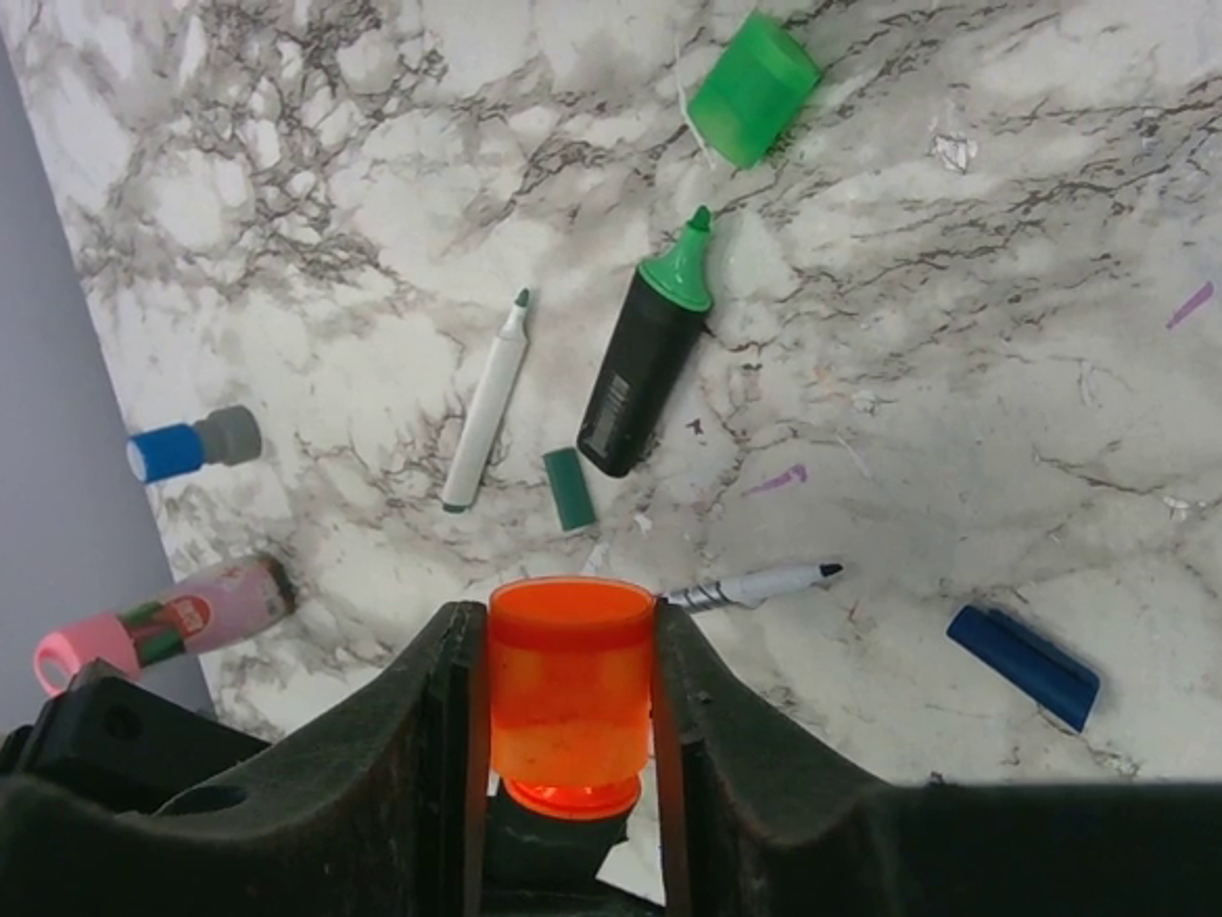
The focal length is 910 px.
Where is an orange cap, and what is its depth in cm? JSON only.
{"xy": [571, 625], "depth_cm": 13.9}
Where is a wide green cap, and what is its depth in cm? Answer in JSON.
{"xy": [763, 82], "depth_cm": 23.6}
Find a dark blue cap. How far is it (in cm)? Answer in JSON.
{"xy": [166, 450], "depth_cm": 47.9}
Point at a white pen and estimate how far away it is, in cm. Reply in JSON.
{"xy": [485, 412], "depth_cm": 35.7}
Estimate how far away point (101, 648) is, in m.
0.468
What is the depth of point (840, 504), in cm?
27.4
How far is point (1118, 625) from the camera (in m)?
0.230
